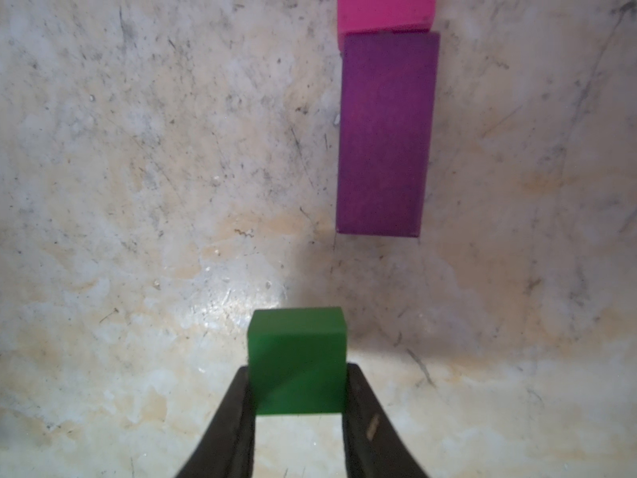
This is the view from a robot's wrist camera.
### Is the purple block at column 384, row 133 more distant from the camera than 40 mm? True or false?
True

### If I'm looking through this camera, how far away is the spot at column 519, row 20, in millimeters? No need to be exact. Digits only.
96

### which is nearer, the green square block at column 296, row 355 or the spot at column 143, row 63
green square block at column 296, row 355

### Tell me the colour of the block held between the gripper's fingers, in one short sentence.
The block in the gripper is green.

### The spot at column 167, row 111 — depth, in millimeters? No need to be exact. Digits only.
108

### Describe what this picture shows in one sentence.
A gripper with dark fingers holds a block above a worn, stained pale surface where two other blocks lie end to end.

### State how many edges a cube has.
Twelve edges

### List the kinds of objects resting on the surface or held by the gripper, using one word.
Blocks

